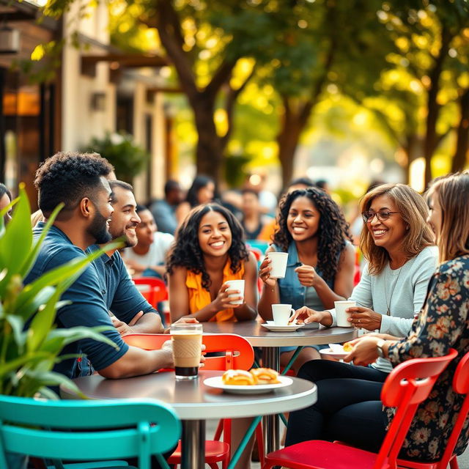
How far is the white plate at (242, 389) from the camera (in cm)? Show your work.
Endpoints: (203, 384), (292, 384)
True span ~ 31.1 cm
Span in pixels = 292 - 203 = 89 px
Focal length ~ 830 px
Distance = focal length * true span / span in pixels = 830 * 31.1 / 89 = 290.0 cm
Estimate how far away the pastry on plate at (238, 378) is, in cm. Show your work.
Endpoints: (221, 377), (254, 377)
True span ~ 11.4 cm
Span in pixels = 254 - 221 = 33 px
Distance = focal length * true span / span in pixels = 830 * 11.4 / 33 = 286.7 cm
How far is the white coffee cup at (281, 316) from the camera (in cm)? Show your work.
Endpoints: (272, 312), (294, 312)
True span ~ 12.0 cm
Span in pixels = 294 - 272 = 22 px
Distance = focal length * true span / span in pixels = 830 * 12.0 / 22 = 452.7 cm
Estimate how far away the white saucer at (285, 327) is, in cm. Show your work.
Endpoints: (261, 324), (302, 327)
True span ~ 22.1 cm
Span in pixels = sqrt((302 - 261)**2 + (327 - 324)**2) = 41 px
Distance = focal length * true span / span in pixels = 830 * 22.1 / 41 = 447.4 cm
